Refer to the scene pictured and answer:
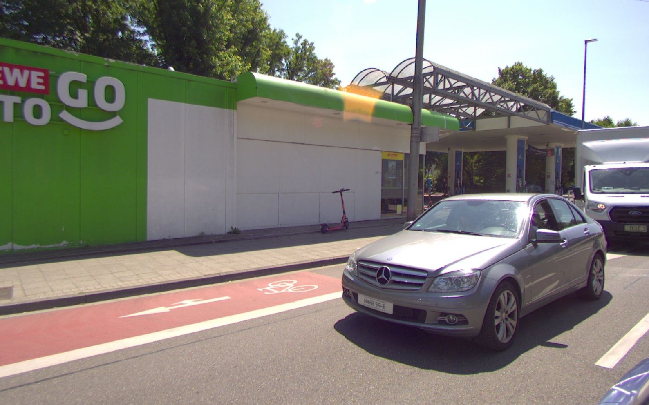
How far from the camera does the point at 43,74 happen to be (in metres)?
7.19

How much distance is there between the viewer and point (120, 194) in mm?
8392

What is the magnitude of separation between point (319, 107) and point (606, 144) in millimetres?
8623

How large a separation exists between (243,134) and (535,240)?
7.84 metres

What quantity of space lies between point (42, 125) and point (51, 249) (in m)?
2.29

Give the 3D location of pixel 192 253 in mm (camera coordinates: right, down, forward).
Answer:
(-2617, 979, 7929)

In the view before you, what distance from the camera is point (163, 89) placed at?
888 cm

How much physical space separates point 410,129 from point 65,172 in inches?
461

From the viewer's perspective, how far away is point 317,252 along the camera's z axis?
28.7 ft

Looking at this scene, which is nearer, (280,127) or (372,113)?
(280,127)

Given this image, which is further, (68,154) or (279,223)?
(279,223)

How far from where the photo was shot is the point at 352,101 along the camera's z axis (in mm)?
11742

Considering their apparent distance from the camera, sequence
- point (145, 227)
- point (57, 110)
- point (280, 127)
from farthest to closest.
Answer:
1. point (280, 127)
2. point (145, 227)
3. point (57, 110)

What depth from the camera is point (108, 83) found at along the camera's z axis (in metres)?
7.97

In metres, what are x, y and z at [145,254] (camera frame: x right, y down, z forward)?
(-3.49, 0.97, 7.74)

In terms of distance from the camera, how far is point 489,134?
30601 mm

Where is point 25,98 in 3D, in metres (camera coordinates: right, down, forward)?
(-5.53, -1.85, 7.11)

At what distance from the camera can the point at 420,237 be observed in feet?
15.6

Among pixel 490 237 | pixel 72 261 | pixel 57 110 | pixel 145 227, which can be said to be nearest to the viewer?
pixel 490 237

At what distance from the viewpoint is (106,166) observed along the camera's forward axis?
815cm

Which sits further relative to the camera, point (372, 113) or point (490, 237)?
point (372, 113)

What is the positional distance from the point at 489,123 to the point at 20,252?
25.8 m

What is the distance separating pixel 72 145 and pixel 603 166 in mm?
13230
